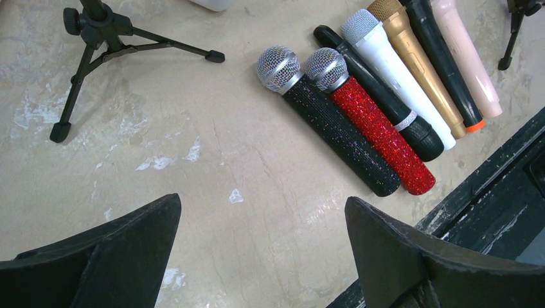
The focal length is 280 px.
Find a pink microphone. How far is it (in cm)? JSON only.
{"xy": [457, 38], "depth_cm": 40.6}
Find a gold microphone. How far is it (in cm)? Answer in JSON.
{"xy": [407, 49], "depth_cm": 38.2}
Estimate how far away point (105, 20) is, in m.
0.23
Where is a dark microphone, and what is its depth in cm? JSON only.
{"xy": [283, 77], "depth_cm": 30.8}
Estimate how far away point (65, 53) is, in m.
0.29
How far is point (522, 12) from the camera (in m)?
0.47
